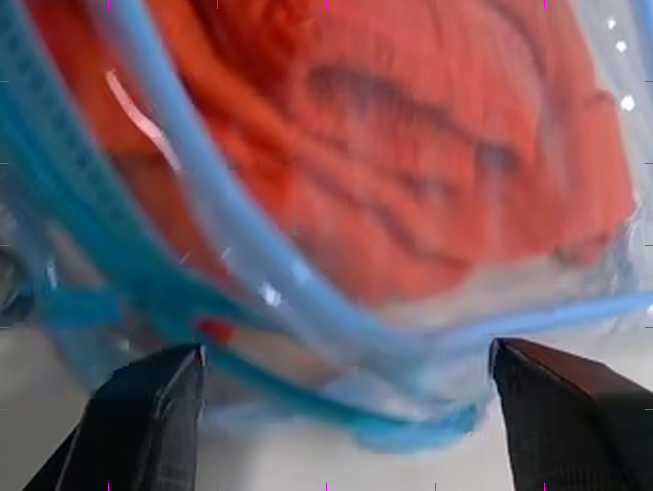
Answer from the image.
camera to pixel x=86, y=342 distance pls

about 118 mm

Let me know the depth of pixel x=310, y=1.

about 110 mm

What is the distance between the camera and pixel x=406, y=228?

about 127 mm

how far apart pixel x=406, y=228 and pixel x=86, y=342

about 51 mm

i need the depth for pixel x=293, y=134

about 108 mm

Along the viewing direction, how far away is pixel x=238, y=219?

about 102 mm

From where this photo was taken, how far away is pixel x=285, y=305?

about 109 mm

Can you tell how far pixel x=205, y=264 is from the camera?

about 109 mm

